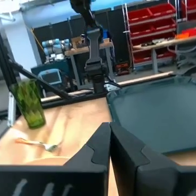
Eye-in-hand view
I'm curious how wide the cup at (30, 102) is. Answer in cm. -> I'd put it at 7.3 cm.
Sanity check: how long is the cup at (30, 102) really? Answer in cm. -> 15.6 cm.
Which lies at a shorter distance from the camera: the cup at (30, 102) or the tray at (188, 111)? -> The tray sits closer.
